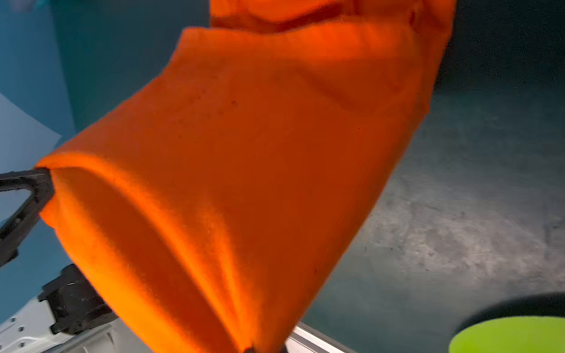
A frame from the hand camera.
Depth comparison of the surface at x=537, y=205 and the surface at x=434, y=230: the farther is the surface at x=434, y=230.
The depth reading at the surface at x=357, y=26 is 7.5 in.
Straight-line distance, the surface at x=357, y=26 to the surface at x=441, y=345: 8.2 in.
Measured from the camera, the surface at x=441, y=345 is 8.7 in away.
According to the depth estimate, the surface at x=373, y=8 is 8.0 in from the camera.
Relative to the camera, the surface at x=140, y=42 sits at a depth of 15.2 in.
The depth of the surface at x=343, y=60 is 7.8 in.
